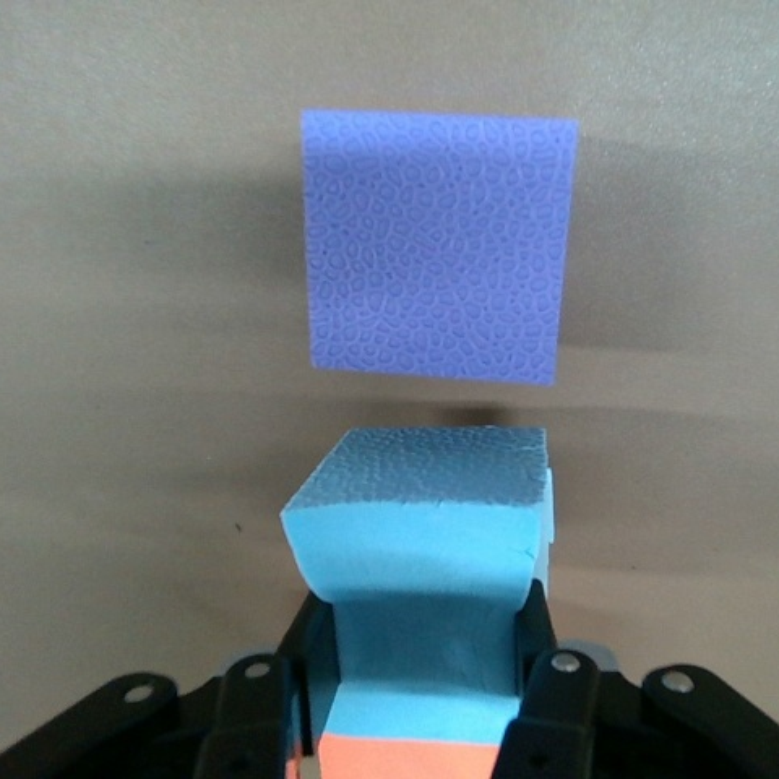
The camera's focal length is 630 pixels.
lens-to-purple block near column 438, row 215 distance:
5.9 inches
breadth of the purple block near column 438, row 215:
2.5 inches
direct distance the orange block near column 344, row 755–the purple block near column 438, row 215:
5.4 inches
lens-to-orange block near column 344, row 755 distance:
6.3 inches
